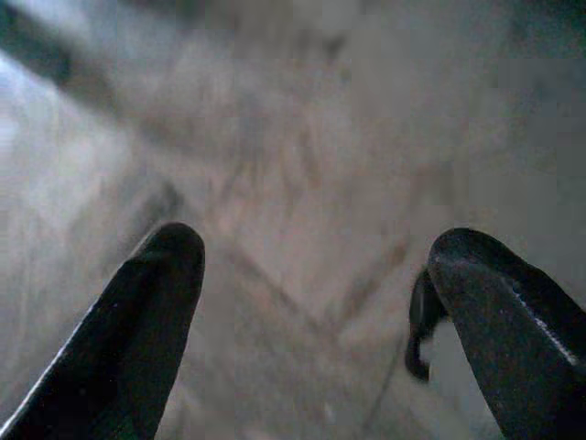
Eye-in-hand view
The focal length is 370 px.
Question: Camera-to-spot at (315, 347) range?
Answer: 67.7 centimeters

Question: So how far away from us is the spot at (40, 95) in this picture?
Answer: 83.5 centimeters

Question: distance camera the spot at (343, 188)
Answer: 68.7 centimeters

